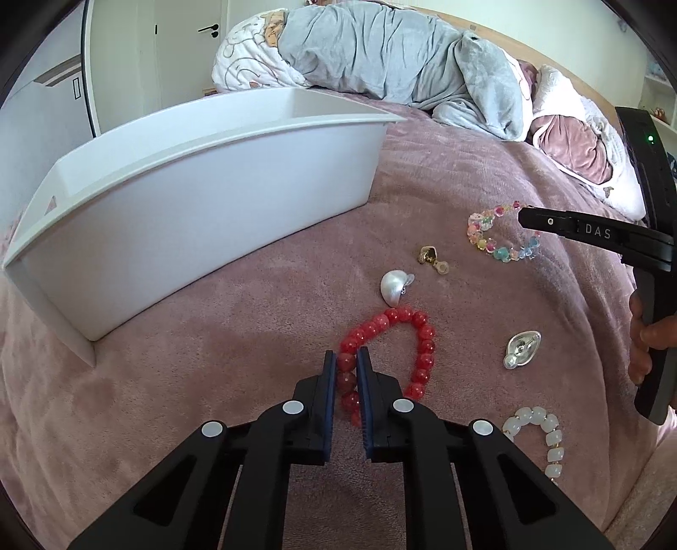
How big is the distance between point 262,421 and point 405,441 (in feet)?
0.137

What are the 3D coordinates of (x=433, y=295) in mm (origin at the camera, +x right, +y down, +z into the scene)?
(62, 3, 168)

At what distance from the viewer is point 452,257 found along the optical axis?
0.192 meters

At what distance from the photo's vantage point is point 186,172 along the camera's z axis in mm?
103

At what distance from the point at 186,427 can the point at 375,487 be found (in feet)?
0.310

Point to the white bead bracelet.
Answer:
(539, 440)

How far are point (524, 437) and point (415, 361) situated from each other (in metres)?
0.082

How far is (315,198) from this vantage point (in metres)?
0.190

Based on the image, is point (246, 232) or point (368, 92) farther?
point (368, 92)

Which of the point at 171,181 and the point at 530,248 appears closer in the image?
the point at 171,181

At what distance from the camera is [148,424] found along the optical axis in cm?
9.4

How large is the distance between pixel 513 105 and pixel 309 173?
0.677 meters

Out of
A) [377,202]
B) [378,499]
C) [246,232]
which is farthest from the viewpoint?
[377,202]

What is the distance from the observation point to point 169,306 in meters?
0.142

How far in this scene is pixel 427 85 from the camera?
1.883 feet

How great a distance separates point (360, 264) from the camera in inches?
7.08

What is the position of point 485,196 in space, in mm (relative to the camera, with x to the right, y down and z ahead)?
(172, -113, 260)

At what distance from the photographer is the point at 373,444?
0.207 feet
